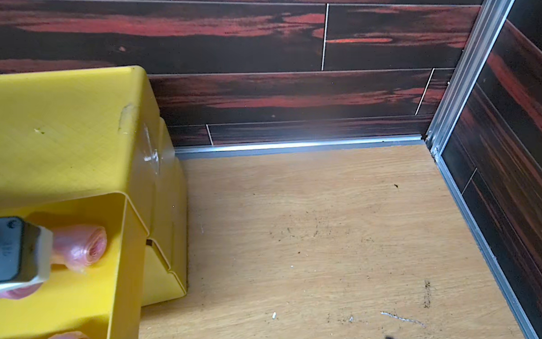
Q: How far back from the lens is pixel [40, 95]?
A: 40.4 cm.
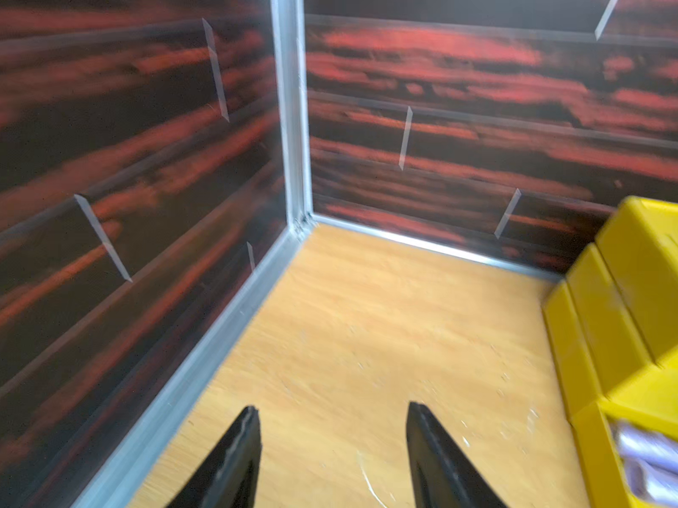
Q: How far back from the lens is pixel [248, 363]?
A: 42.7 cm.
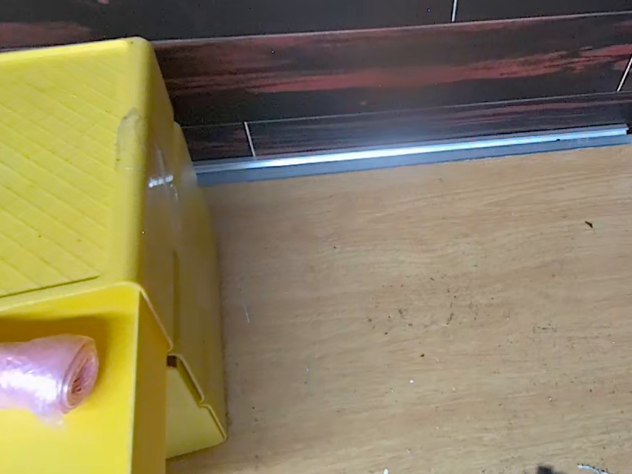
Q: How far back from the lens is pixel [413, 300]?
A: 53.0 cm.
